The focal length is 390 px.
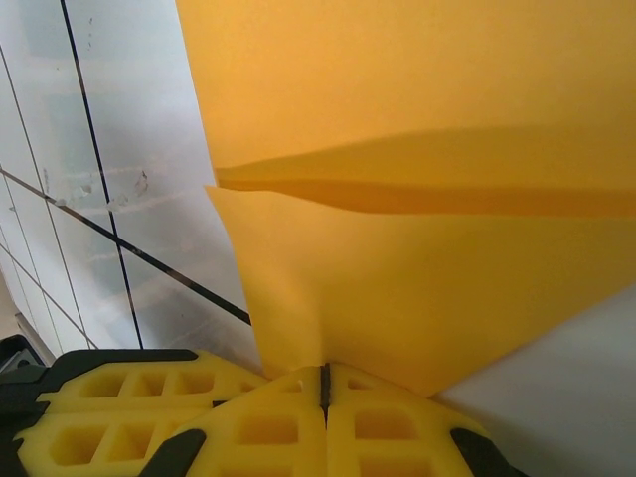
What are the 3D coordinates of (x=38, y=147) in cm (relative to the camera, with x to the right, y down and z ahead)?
(-15.0, -5.1, 20.9)

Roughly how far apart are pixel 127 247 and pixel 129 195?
0.094ft

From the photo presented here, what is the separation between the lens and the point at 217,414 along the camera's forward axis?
0.068 meters

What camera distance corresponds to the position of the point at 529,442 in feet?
0.216

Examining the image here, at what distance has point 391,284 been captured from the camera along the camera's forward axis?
0.073m

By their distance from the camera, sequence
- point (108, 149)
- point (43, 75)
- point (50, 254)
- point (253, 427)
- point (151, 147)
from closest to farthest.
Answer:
point (253, 427)
point (151, 147)
point (108, 149)
point (43, 75)
point (50, 254)

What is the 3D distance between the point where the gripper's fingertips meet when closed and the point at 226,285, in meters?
0.043

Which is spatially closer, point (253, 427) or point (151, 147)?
point (253, 427)

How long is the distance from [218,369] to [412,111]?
8.9 cm

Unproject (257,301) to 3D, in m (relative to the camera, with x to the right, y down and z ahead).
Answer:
(-0.016, 0.016, 0.105)

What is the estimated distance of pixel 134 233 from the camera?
0.153m

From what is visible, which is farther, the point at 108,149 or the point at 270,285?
the point at 108,149

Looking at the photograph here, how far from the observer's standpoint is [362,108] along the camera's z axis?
67 mm

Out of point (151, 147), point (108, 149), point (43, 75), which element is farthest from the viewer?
point (43, 75)

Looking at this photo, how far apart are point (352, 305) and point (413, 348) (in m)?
0.015

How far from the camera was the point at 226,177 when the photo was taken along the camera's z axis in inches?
3.89

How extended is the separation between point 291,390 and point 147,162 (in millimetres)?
89

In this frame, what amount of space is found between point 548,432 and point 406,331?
0.089ft

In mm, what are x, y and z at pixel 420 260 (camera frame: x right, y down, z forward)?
(18, 3, 67)

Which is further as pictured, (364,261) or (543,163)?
(364,261)

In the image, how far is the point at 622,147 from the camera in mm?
45

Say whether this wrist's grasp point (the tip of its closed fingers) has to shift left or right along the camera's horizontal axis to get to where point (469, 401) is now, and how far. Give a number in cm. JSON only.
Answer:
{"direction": "right", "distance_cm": 2.6}

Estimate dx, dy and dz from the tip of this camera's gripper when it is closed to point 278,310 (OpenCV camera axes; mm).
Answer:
(-12, -17, 6)

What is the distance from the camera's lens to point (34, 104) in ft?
0.623

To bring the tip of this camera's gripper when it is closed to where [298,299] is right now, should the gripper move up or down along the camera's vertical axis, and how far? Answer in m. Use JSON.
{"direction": "up", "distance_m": 0.021}

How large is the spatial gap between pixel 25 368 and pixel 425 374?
11.0 centimetres

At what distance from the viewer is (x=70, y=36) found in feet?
0.453
